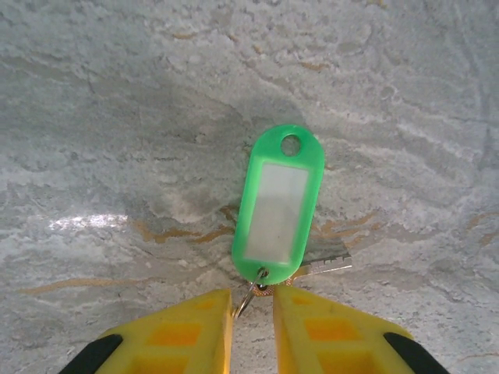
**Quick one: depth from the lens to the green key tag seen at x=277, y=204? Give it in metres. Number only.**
0.09

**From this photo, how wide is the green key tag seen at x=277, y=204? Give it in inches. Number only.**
1

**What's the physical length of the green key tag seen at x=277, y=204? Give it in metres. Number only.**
0.05

